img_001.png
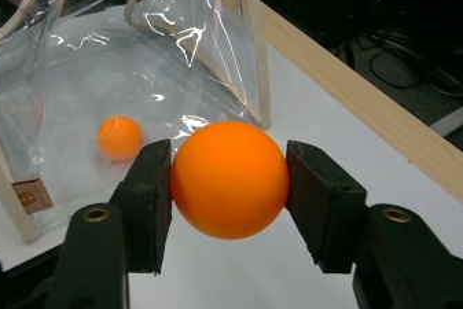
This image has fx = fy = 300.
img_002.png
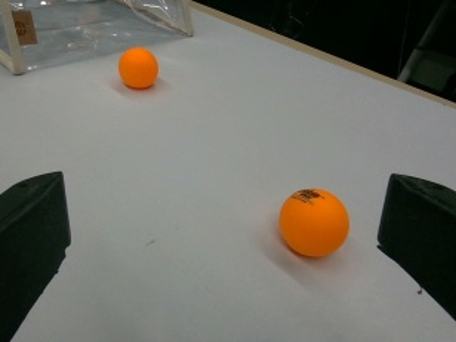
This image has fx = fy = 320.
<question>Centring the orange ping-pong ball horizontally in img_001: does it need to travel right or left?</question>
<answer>right</answer>
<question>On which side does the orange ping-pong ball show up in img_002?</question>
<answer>right</answer>
